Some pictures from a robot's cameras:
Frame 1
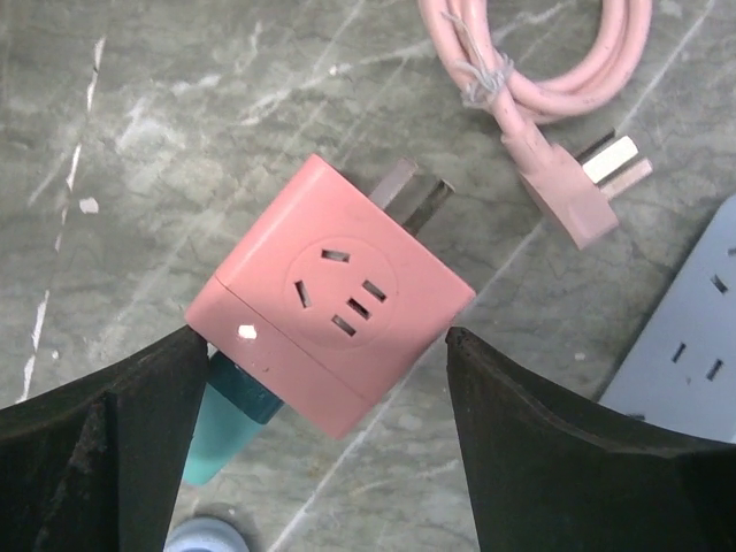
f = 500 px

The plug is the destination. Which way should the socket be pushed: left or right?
Left.
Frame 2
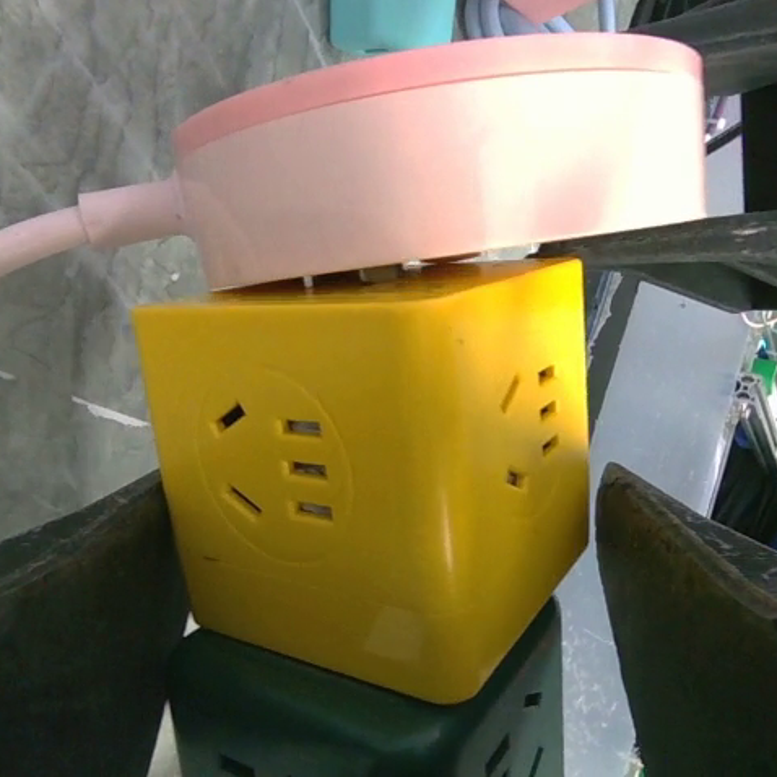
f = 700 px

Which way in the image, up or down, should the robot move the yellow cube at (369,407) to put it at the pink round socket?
Up.
